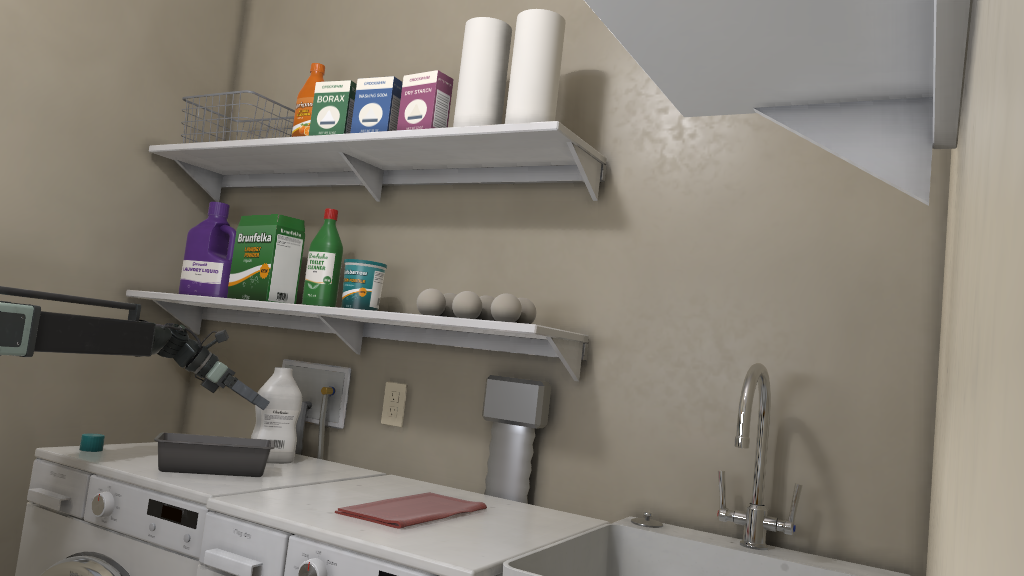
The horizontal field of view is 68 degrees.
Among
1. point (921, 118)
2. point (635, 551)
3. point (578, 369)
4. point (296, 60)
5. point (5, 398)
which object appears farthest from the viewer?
point (296, 60)

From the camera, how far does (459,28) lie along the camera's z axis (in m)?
2.106

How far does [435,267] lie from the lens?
80.19 inches

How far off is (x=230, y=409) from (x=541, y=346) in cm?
108.3

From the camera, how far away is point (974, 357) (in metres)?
0.222

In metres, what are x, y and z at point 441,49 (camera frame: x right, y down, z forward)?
(-0.197, -0.666, 2.127)

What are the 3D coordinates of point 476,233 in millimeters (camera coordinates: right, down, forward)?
(-93, -142, 1989)

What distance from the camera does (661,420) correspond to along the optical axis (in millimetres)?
1689

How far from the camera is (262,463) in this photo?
5.572ft

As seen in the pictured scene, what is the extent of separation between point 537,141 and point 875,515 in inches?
40.33

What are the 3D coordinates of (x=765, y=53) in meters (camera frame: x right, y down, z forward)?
(0.195, -0.181, 0.587)

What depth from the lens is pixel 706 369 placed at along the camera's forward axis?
5.435ft

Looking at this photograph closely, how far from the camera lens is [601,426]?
5.754 ft

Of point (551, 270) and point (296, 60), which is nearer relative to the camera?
point (551, 270)

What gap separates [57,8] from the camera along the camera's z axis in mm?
2016

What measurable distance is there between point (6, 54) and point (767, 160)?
6.133 ft

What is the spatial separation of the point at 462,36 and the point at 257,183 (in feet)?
2.641

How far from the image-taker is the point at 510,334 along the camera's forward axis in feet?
5.751

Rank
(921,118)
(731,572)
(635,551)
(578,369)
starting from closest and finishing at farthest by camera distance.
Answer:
(921,118)
(731,572)
(635,551)
(578,369)

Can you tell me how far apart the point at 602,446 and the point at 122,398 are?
1.439 metres

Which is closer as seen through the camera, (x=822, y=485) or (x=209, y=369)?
(x=822, y=485)

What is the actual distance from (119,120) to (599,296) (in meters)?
1.474

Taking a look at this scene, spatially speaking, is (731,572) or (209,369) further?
(209,369)
